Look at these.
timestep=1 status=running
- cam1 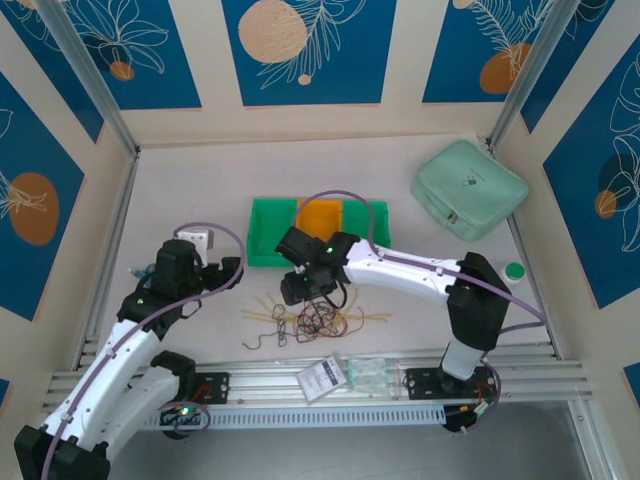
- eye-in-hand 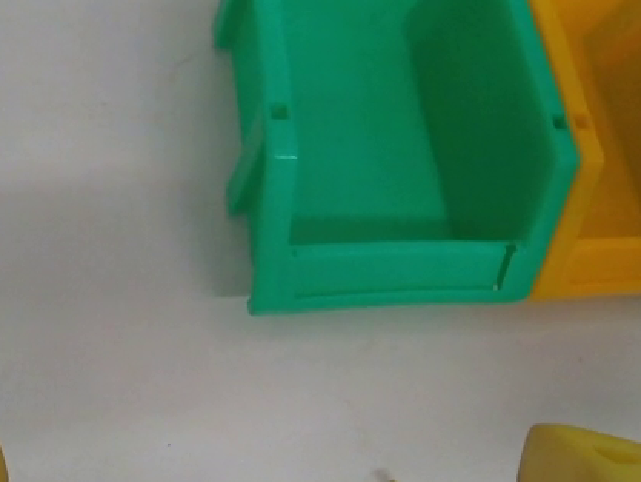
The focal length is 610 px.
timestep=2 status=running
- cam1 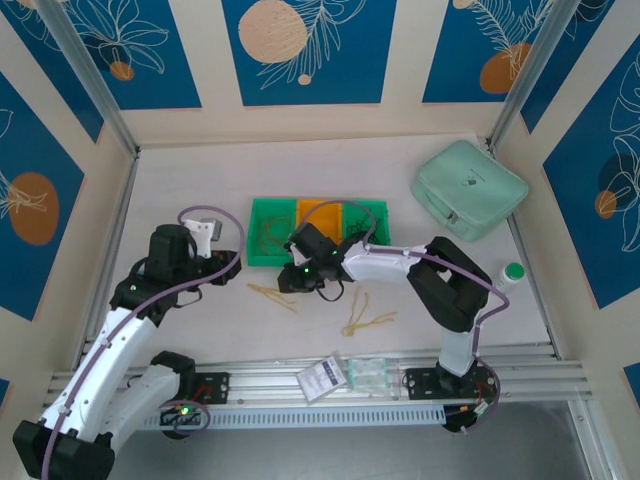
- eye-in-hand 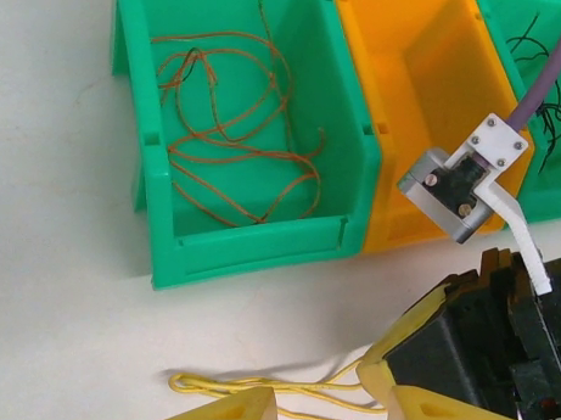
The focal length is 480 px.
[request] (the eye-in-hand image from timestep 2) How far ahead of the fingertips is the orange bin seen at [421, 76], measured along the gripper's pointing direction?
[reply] approx. 33.1cm
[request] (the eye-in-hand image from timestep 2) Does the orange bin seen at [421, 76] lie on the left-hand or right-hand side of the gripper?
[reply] right
